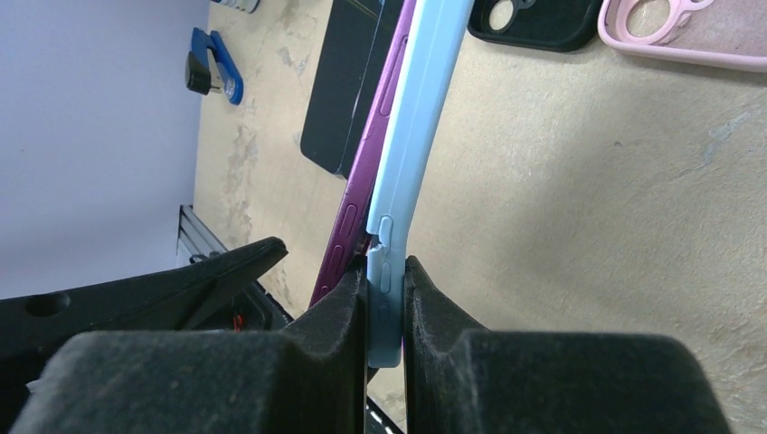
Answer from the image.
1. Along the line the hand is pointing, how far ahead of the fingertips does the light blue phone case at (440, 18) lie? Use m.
0.007 metres.
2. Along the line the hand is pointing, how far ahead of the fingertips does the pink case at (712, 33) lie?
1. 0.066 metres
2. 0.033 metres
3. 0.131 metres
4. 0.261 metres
1
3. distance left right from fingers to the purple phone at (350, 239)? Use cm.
Left by 1.0 centimetres.
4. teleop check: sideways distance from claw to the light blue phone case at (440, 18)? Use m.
Right by 0.013 metres.
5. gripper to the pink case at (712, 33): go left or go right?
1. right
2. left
1
